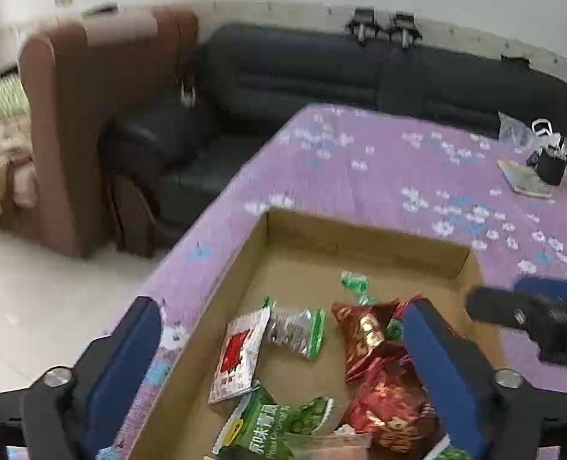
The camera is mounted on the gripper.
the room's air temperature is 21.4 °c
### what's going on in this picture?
a gripper is held over an open cardboard box of small colourful packets, on a table with a purple floral cloth and a dark sofa behind it.

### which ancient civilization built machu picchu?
the inca

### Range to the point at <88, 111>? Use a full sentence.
The photo places the point at <88, 111> at a depth of 1117 millimetres.

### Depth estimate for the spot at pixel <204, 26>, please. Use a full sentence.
Along the camera's viewing axis, the spot at pixel <204, 26> is 1685 millimetres out.

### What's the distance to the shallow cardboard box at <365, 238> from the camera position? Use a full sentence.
The distance from the camera to the shallow cardboard box at <365, 238> is 338 millimetres.

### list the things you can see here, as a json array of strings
["cardboard box", "red snack packets", "green snack packets", "white and red packet", "purple floral tablecloth", "table", "black sofa", "brown upholstered seat", "gripper fingers"]

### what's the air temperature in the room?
21.4 °c

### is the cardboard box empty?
no, there are several packets in it.

